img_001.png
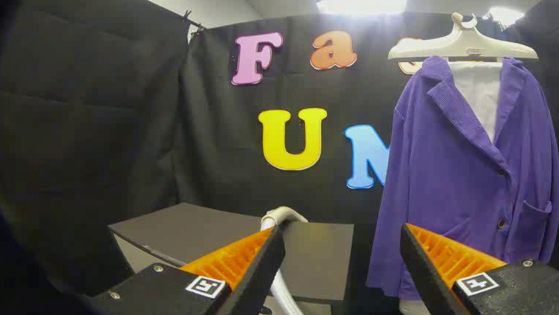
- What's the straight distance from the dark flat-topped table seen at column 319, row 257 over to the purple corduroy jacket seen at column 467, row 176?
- 326 mm
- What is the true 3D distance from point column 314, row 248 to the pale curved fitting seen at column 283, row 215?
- 150 mm
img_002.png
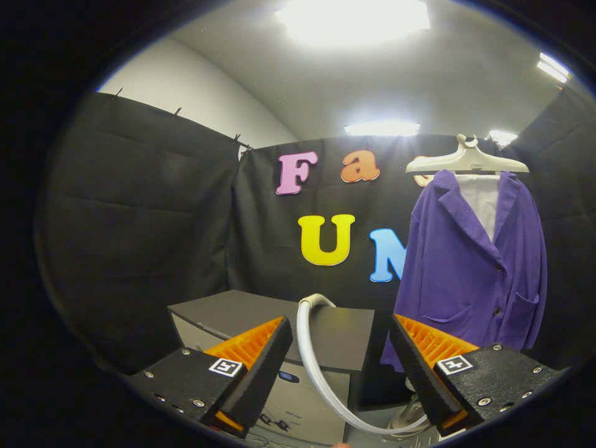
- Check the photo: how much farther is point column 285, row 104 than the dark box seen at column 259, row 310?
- 1761 mm
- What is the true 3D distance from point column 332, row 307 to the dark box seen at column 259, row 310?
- 213 mm
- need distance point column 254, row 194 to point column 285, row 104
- 1954 mm
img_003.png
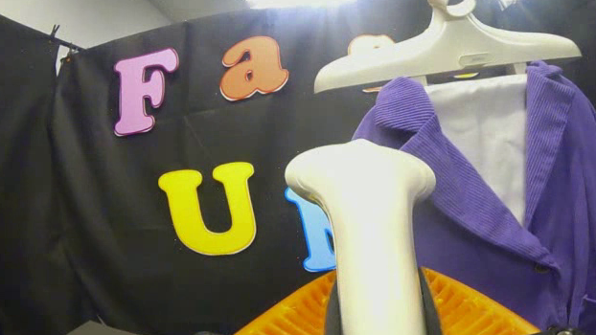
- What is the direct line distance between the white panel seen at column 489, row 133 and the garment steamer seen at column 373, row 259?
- 274 mm
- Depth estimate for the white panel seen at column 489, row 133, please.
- 305 mm
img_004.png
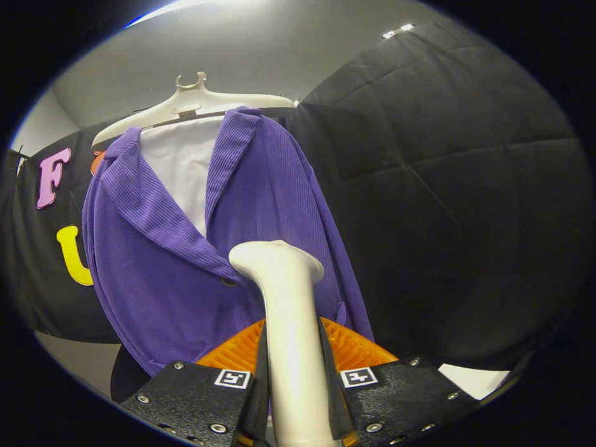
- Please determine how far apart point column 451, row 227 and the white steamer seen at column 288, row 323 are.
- 529 mm
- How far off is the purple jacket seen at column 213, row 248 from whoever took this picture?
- 214 mm
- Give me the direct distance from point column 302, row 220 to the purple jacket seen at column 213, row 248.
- 119 mm
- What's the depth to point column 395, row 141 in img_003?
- 315 mm
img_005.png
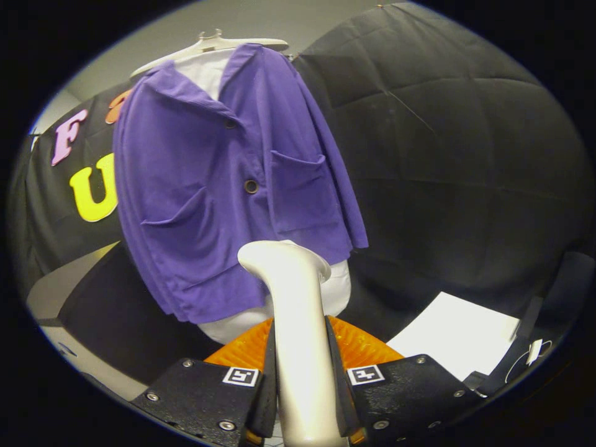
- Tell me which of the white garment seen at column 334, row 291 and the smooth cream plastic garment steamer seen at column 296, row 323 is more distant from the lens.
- the white garment
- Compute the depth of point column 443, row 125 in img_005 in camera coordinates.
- 396 mm
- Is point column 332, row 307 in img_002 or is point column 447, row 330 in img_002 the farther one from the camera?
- point column 332, row 307 in img_002
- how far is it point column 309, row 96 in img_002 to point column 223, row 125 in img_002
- 1335 mm
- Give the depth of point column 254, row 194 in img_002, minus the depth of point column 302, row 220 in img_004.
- 927 mm
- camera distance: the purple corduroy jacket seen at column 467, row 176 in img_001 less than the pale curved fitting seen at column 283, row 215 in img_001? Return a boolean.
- true
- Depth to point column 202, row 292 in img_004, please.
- 213 mm
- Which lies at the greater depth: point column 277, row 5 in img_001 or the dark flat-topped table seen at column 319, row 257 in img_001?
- point column 277, row 5 in img_001
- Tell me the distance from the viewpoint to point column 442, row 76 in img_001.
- 358 mm
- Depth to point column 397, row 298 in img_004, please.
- 610 mm
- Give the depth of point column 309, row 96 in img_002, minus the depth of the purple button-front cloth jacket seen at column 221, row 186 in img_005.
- 1847 mm
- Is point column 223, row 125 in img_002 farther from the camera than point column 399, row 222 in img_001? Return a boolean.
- true
